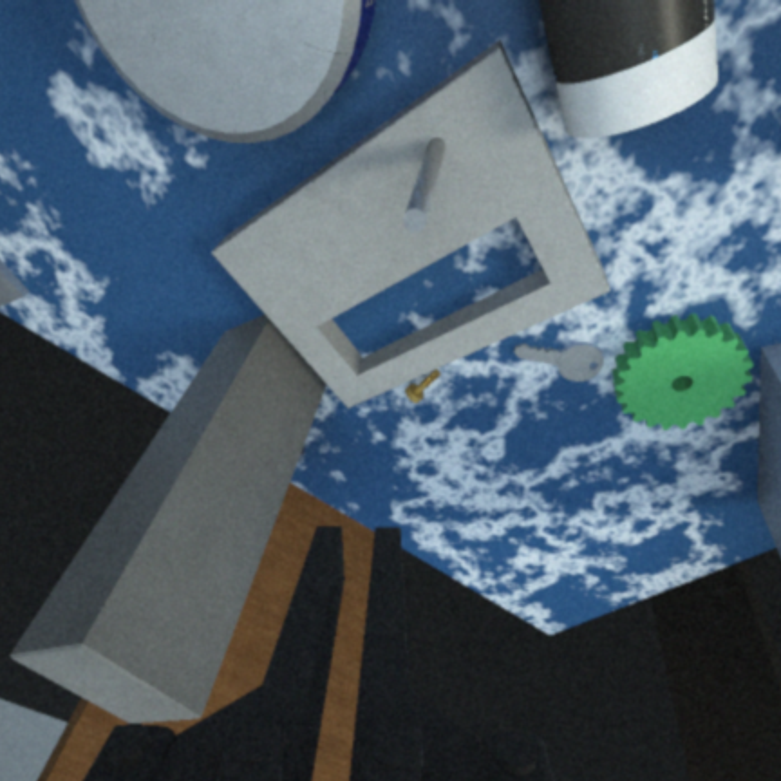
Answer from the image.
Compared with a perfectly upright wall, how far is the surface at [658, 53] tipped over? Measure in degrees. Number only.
79
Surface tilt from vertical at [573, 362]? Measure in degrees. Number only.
90
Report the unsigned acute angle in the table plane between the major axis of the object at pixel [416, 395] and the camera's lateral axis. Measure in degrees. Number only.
53
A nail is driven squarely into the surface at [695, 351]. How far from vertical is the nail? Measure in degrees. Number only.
0
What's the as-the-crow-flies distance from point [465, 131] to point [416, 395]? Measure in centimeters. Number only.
12
